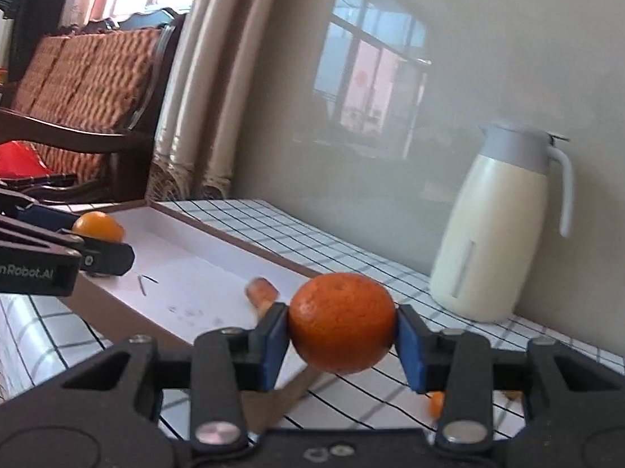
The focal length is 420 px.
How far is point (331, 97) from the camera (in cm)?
81.8
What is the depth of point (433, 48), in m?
0.695
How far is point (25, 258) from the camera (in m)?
0.122
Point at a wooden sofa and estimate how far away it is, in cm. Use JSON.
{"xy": [72, 97], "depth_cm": 119.2}
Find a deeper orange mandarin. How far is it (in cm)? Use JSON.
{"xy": [342, 323], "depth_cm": 13.0}
